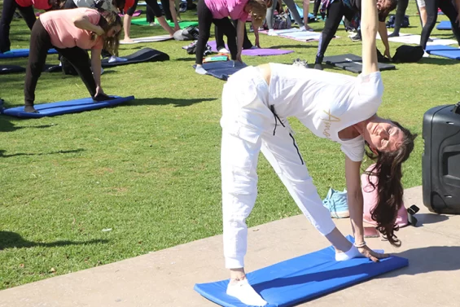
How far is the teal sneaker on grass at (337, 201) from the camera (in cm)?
514.8
